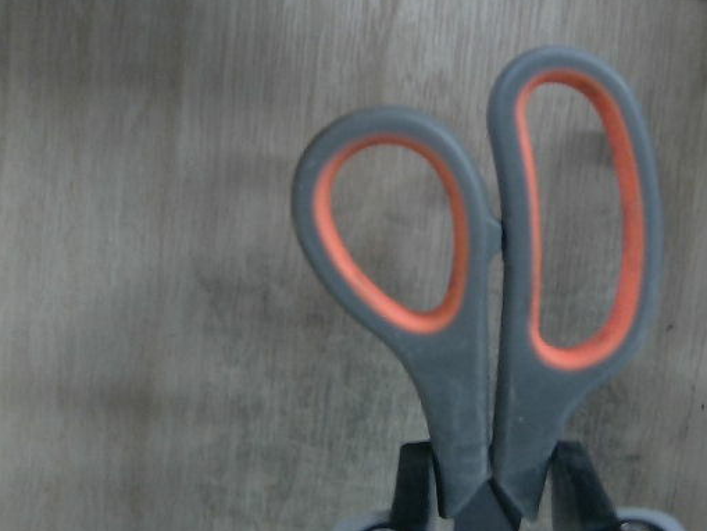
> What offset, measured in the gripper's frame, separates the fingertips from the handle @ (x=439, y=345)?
left: 0.013 meters, then up: 0.042 meters, then back: 0.027 meters
